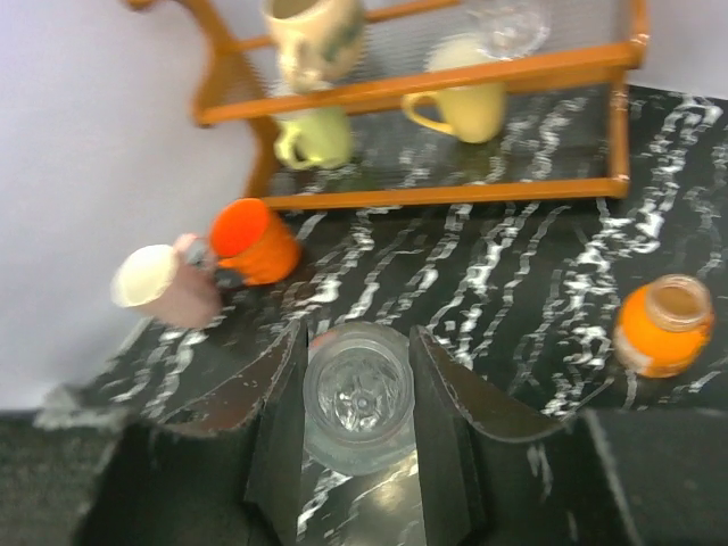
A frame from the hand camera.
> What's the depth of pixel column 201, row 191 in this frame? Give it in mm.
708 mm
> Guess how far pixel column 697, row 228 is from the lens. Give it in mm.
443 mm
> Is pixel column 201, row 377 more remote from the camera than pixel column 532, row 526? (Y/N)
Y
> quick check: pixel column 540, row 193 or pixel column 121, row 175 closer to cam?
pixel column 540, row 193
